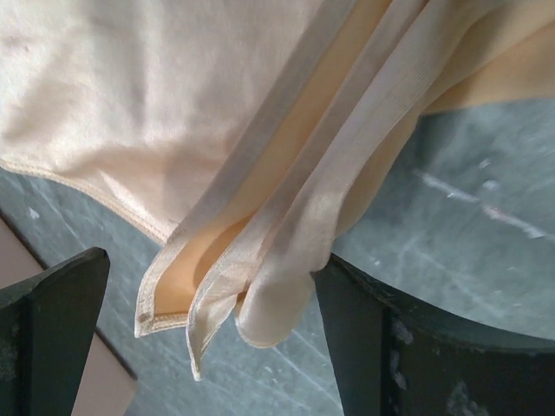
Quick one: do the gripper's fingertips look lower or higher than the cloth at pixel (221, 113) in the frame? lower
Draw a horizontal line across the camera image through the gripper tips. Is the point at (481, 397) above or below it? below
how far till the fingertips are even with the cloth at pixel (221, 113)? 5.5 cm
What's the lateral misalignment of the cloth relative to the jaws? 0.4 cm right
